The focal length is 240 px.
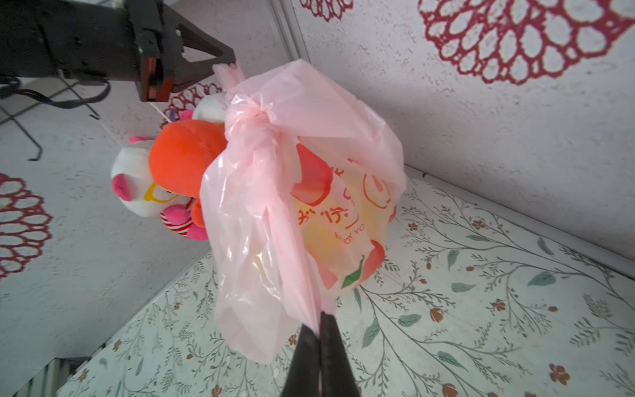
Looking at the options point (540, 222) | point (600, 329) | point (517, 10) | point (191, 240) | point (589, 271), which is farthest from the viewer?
point (191, 240)

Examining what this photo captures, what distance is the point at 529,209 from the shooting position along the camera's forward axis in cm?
35.5

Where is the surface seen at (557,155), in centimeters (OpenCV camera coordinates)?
(29.5, -5.0, 28.4)

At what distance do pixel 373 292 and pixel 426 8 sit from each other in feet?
1.173

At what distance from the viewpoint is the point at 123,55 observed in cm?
20.2

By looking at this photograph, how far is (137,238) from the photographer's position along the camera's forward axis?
18.91 inches

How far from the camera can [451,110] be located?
34.7 centimetres

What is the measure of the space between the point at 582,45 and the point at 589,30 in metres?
0.012

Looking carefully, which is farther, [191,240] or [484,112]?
[191,240]

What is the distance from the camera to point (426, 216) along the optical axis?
39.5 centimetres

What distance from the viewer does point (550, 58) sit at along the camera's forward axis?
0.233 metres

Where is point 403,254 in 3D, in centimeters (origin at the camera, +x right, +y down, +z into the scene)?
(13.6, 8.2, 37.0)

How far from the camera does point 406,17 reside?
308 mm

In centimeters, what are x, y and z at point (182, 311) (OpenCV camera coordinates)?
(-25.1, 19.6, 44.3)

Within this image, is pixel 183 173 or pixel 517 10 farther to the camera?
pixel 183 173

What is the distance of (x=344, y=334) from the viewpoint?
331mm

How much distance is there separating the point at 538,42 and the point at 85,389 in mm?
792

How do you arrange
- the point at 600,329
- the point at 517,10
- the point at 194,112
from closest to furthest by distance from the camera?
the point at 517,10 → the point at 600,329 → the point at 194,112

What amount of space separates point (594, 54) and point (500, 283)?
9.66 inches

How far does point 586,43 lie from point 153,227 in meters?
0.675

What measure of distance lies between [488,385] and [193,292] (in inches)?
18.73

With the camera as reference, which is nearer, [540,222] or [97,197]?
[540,222]

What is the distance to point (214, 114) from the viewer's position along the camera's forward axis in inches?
15.49
